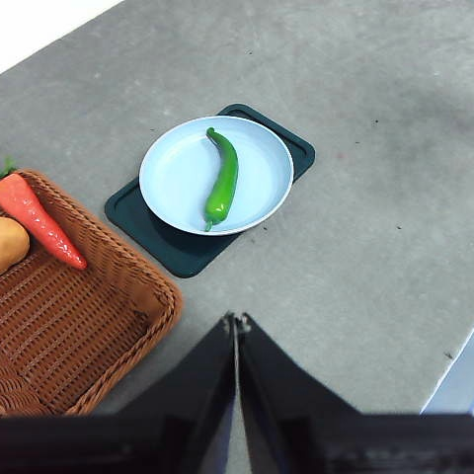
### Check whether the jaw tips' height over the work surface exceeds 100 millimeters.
yes

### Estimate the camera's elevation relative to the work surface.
473 millimeters

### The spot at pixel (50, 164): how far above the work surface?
0 millimeters

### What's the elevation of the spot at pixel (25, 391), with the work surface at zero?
23 millimeters

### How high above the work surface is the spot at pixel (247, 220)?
16 millimeters

